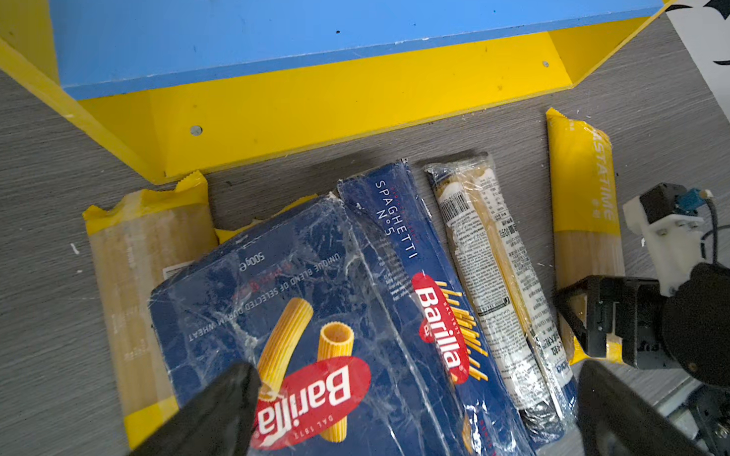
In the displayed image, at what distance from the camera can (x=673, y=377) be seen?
13.94 inches

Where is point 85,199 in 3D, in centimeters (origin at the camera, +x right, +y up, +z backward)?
(-23.0, 2.5, -31.6)

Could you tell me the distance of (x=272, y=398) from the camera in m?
0.224

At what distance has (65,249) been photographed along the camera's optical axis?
30.8 centimetres

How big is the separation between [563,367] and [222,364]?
293 millimetres

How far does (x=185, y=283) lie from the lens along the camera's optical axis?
0.773ft

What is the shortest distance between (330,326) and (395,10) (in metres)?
0.209

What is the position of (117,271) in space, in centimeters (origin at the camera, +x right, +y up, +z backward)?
(-18.5, -2.8, -28.8)

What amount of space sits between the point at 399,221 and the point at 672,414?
37.6 cm

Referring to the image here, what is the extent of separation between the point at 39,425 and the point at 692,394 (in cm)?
60.5

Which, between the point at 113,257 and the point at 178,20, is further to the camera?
the point at 113,257

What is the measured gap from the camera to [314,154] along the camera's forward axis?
35.0 centimetres

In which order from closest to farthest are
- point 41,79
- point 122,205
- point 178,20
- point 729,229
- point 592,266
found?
point 41,79
point 178,20
point 122,205
point 592,266
point 729,229

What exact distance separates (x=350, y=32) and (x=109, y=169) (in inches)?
9.67

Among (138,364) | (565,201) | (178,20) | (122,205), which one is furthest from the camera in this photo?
(565,201)

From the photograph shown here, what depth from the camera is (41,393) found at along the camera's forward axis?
0.290 m

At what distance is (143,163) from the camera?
284 millimetres

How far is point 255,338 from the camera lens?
0.230 m

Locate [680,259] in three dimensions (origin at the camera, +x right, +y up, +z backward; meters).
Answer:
(0.259, -0.026, -0.243)

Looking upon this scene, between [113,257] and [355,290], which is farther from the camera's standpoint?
[113,257]

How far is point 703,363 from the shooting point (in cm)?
17.5

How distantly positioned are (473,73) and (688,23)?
0.506m

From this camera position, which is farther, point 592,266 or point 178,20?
point 592,266
